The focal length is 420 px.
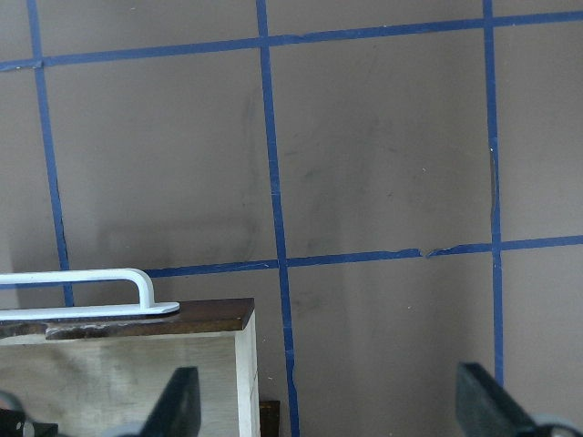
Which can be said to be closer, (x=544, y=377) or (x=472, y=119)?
(x=472, y=119)

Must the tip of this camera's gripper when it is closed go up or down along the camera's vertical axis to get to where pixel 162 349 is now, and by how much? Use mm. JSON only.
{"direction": "down", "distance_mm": 53}

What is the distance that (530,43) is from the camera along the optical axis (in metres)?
0.44

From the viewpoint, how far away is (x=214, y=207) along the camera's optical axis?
464 mm

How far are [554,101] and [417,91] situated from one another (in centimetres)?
14.8

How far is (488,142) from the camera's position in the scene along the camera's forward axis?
1.493 feet

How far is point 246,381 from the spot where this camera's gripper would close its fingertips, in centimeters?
17.4

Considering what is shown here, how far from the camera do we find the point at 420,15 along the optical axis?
17.37 inches

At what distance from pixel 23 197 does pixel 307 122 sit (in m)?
0.33

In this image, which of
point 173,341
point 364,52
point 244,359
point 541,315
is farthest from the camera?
point 541,315

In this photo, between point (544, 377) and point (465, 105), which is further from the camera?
point (544, 377)

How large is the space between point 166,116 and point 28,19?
17.7 centimetres

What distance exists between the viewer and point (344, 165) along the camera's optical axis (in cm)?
45.8

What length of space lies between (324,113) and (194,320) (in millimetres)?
263

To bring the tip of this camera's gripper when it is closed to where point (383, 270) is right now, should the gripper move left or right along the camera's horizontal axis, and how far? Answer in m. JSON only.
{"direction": "right", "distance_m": 0.086}

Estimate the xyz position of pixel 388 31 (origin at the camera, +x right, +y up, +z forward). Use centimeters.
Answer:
(9.7, 19.4, 44.3)

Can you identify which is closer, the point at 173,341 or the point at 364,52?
the point at 173,341

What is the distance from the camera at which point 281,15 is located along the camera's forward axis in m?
0.44

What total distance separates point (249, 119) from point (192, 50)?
0.09m

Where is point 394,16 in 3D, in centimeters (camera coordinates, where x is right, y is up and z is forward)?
(10.3, 20.9, 44.1)

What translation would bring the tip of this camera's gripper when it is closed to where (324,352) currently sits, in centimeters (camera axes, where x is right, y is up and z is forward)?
(2.1, -9.7, 32.2)

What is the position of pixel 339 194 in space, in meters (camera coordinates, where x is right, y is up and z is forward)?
(0.047, 0.024, 0.462)

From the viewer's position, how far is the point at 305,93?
450 mm

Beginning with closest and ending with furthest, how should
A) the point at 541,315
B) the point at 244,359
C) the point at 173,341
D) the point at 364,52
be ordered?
the point at 244,359, the point at 173,341, the point at 364,52, the point at 541,315

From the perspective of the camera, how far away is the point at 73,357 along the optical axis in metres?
0.36

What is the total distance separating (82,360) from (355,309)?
0.28 m

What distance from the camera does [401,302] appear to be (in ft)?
1.56
